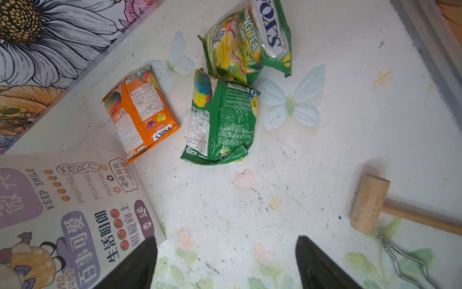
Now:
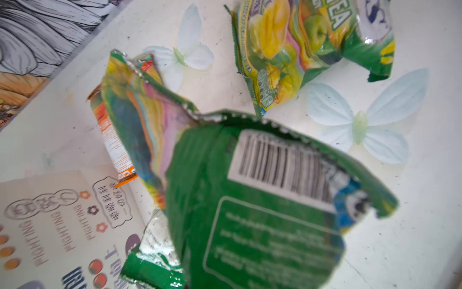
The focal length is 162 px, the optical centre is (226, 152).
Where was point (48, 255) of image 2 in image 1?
[84, 199]
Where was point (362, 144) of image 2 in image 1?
[293, 115]
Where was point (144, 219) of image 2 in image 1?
[147, 191]
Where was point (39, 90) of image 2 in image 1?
[57, 100]
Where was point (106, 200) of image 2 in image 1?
[119, 173]
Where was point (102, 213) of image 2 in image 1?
[117, 181]
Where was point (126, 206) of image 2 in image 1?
[133, 180]
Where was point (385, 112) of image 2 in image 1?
[303, 93]
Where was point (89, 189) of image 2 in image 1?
[106, 164]
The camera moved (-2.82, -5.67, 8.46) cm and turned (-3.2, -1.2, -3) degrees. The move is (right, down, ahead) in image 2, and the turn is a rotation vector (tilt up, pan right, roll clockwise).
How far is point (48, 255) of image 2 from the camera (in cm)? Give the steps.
Same point in image 1: (84, 199)
Lens distortion: small, but non-square pixels can throw off triangulation
Depth by eye ≈ 16.2 cm
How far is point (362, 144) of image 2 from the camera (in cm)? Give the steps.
Same point in image 1: (293, 115)
Lens distortion: small
Without the rotation = (293, 115) rotated by (3.2, 1.2, 3) degrees = (300, 109)
Parallax in x = 300 − 362 = -62 px
Pixels from centre = 300 − 226 = 74 px
Depth = (focal length × move right − pixels from centre × move ahead) / parallax = (162 × (-2.82) − 74 × 8.46) / (-62) = (-456.84 − 626.04) / (-62) = -1082.88 / (-62) = 17.5 cm
